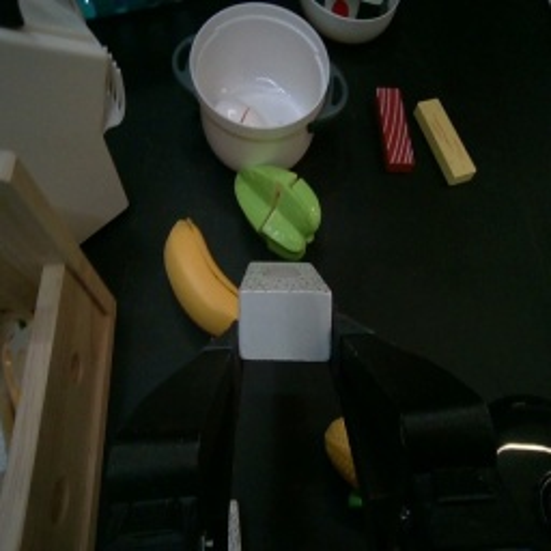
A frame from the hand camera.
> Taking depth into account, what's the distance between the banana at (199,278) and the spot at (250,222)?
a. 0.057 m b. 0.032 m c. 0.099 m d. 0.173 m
a.
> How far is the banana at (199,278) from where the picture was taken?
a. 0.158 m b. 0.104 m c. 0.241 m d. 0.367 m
c.
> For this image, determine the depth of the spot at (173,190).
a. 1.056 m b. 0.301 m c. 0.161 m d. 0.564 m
b.
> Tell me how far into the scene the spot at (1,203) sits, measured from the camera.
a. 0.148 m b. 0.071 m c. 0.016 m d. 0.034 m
a.
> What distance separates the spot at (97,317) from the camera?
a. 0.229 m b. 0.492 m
a.
